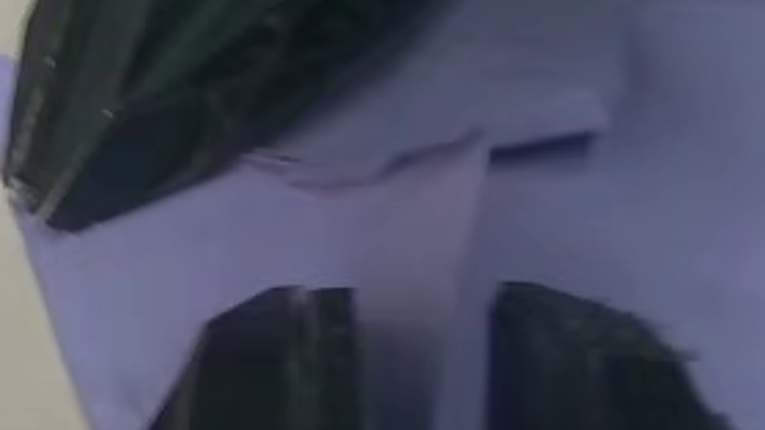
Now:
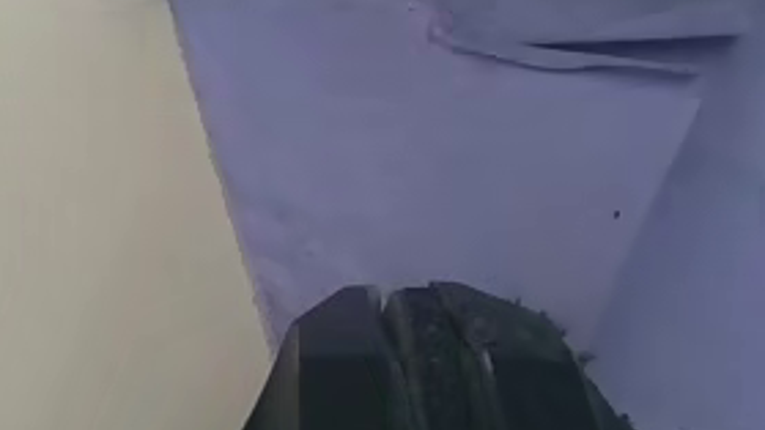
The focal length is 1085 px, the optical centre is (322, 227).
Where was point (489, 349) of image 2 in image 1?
on the gripper
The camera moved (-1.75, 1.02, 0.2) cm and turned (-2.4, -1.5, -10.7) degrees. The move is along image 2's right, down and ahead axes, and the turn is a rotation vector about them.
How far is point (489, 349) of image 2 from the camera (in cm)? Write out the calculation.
In image 1: it moves with the camera, so can't triangulate
Depth ≈ 7.2 cm
